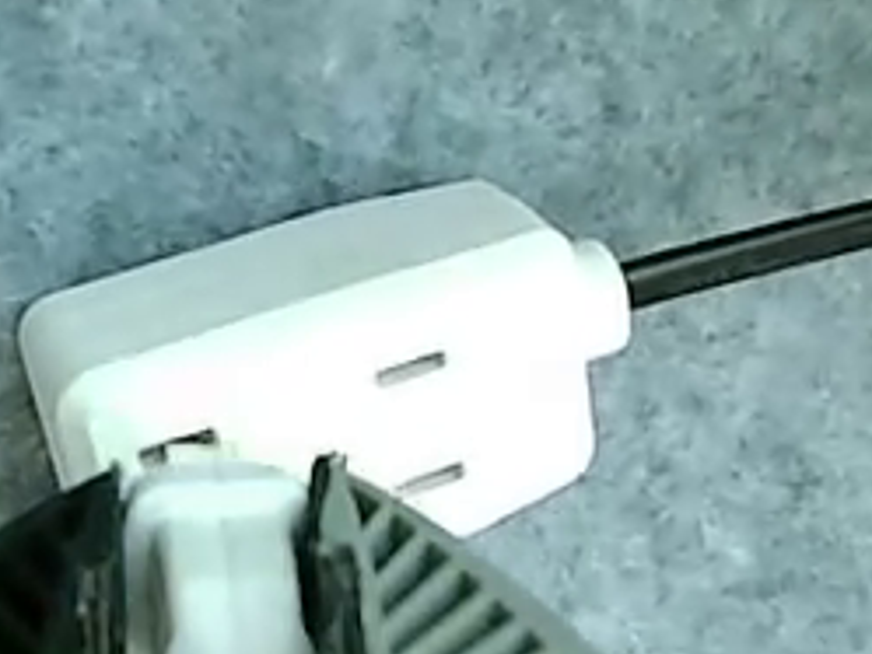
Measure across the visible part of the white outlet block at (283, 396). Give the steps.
Real size ≈ 5.5 cm
Edge pixels: (49, 448), (627, 320)
Apparent size = √((627 - 49)² + (448 - 320)²) = 592 px
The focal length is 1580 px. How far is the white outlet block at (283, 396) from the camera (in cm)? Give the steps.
Depth = focal length × real size / apparent size = 1580 × 5.5 / 592 = 14.7 cm
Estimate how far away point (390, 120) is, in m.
0.152
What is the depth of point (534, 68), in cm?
15.6
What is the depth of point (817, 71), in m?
0.166
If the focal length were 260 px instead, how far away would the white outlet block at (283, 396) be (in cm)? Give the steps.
Depth = focal length × real size / apparent size = 260 × 5.5 / 592 = 2.4 cm
